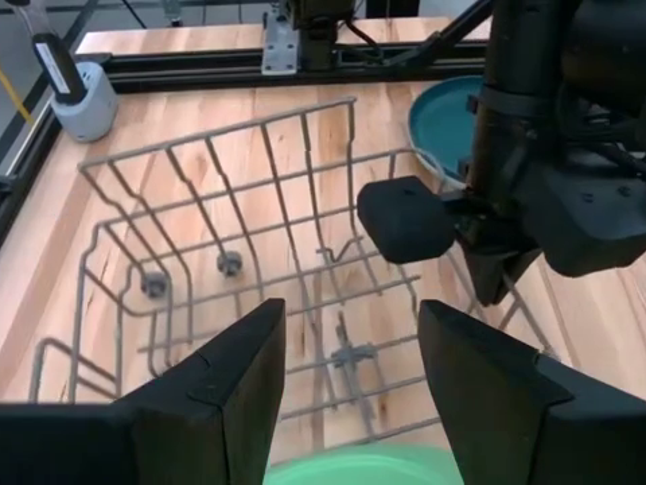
Input: camera to the point at (319, 406) distance pls
Output: 37.3 cm
Input: Roughly how far is the point at (115, 135) from the point at (22, 39) in the actual scene?
Output: 247.8 cm
Input: Which is at less depth: the point at (473, 403) or the point at (284, 194)?
Output: The point at (473, 403)
Input: Let me know the depth of the point at (49, 264).
Output: 47.0 cm
